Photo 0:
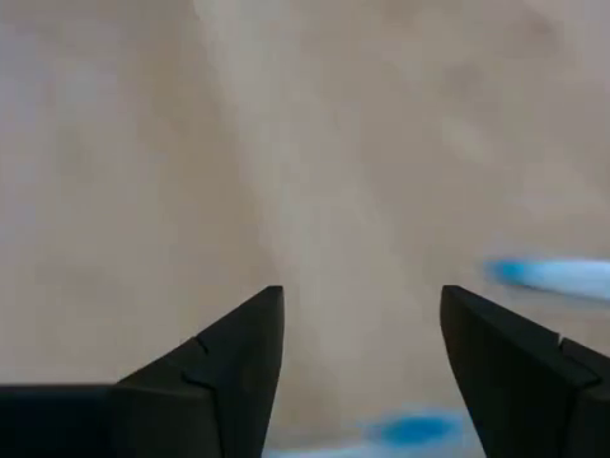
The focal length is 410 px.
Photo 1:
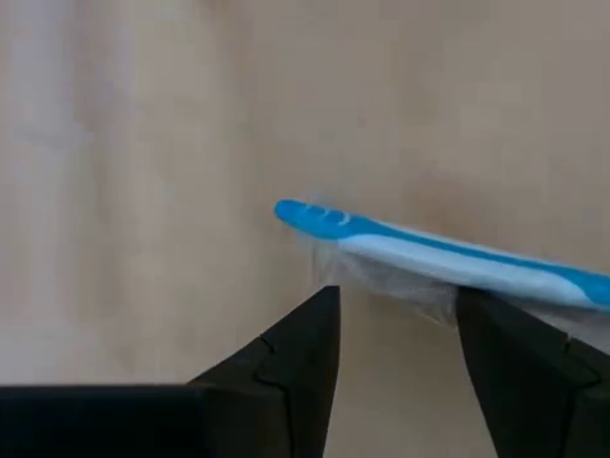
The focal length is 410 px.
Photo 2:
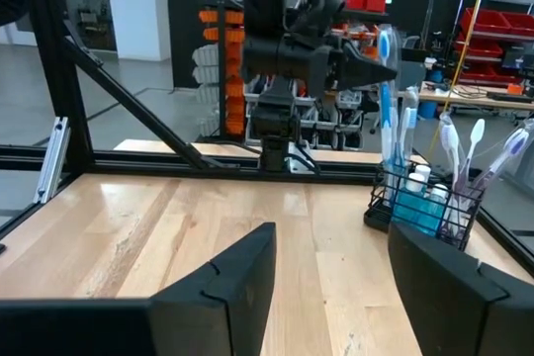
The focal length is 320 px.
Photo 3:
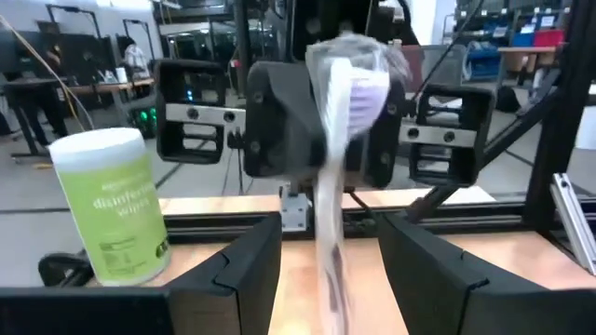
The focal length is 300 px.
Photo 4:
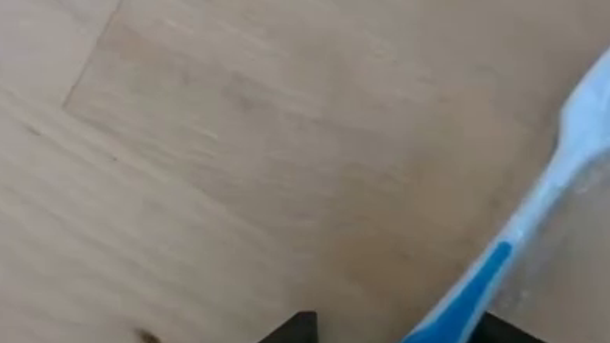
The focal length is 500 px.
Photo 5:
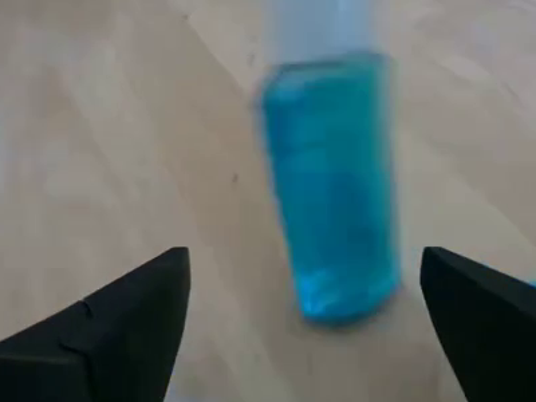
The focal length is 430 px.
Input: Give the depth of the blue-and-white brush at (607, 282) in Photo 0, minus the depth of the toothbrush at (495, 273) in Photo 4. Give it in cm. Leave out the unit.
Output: 4.6
